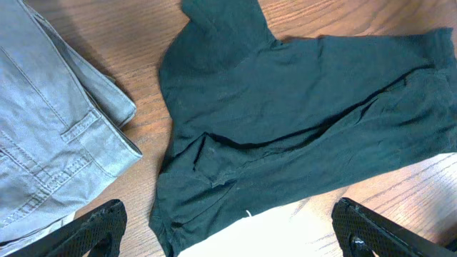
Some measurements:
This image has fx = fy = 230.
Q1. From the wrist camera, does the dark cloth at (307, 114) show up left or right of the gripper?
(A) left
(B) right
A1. (B)

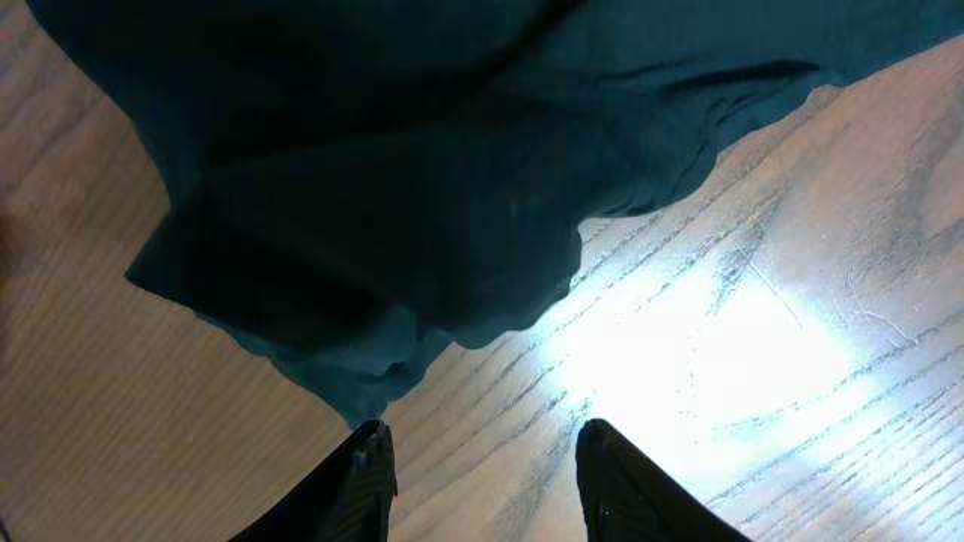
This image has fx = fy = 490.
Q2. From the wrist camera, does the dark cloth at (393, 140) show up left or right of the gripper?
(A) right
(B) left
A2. (B)

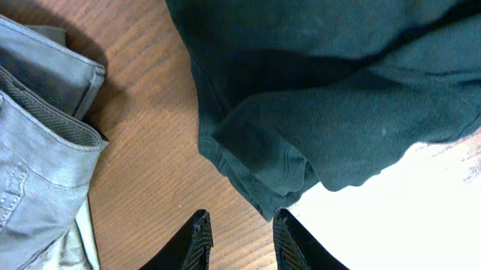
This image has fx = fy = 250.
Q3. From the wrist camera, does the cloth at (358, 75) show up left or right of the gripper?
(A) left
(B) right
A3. (B)

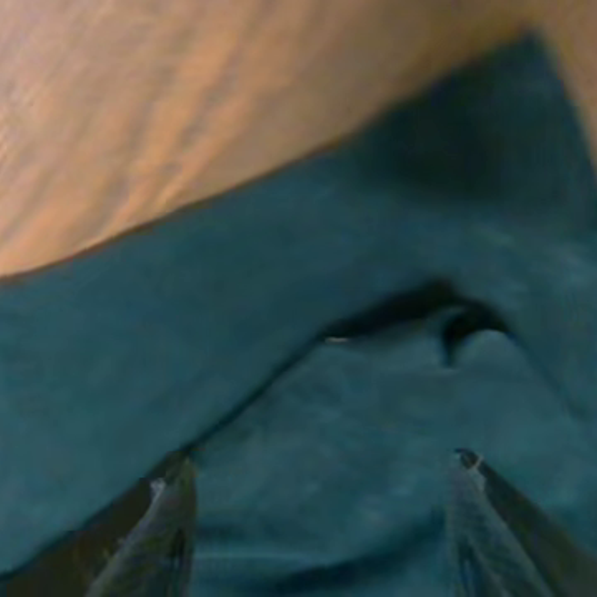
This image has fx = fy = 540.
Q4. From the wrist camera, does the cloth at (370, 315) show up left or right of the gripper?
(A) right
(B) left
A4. (A)

